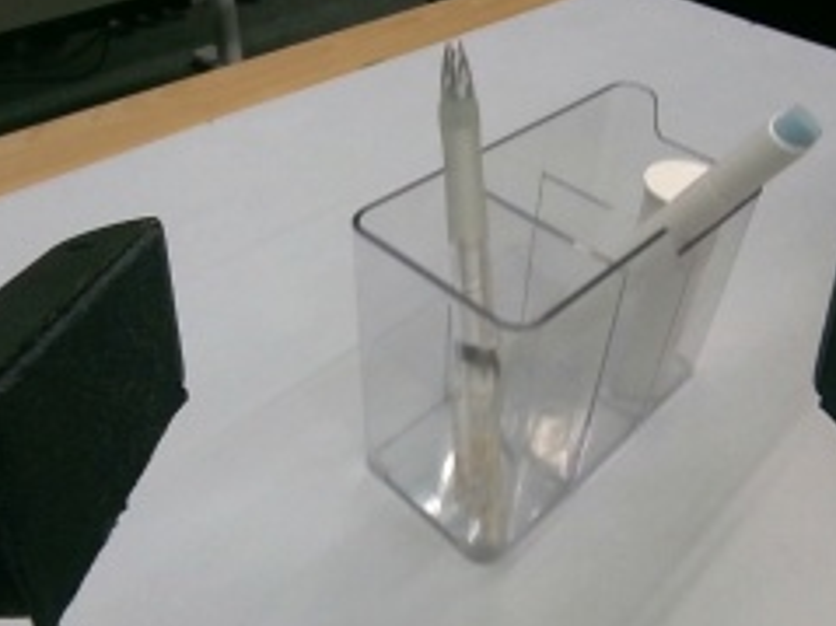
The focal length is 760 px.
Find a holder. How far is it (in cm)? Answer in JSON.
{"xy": [578, 347], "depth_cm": 19.8}
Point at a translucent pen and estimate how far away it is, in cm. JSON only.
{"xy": [463, 190], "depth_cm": 21.7}
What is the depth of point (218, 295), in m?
0.329
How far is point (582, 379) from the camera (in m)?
0.210
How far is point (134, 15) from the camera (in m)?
2.163
